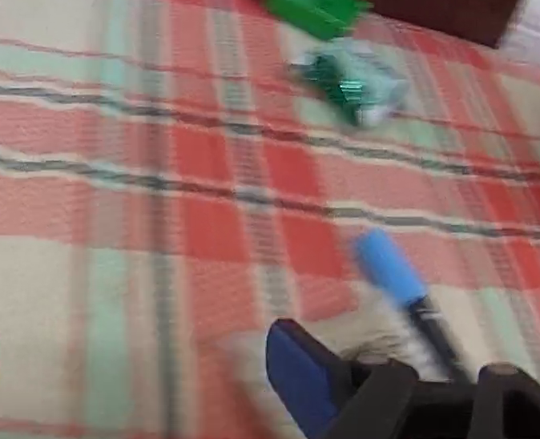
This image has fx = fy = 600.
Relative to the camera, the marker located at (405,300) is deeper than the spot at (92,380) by 67 millimeters.
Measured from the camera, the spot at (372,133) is 350 millimeters away.
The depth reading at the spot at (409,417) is 91 millimeters.
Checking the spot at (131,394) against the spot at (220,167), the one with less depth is the spot at (131,394).
